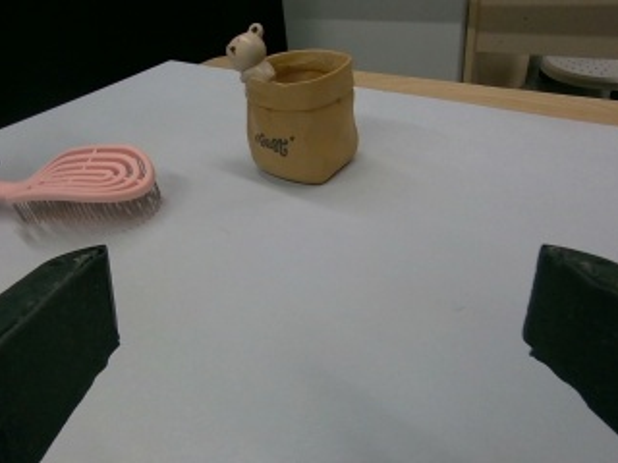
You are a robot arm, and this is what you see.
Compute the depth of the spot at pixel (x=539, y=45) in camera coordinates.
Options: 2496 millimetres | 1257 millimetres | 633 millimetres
1257 millimetres
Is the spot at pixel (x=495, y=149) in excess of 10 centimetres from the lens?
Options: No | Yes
Yes
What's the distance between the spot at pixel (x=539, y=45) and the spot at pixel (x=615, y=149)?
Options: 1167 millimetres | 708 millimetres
1167 millimetres
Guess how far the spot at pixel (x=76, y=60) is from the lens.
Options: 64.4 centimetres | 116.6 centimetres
116.6 centimetres
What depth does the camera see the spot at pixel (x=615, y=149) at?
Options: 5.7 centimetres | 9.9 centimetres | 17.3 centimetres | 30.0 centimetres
30.0 centimetres
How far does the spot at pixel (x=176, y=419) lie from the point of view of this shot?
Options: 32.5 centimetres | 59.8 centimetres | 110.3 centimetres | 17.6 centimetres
17.6 centimetres
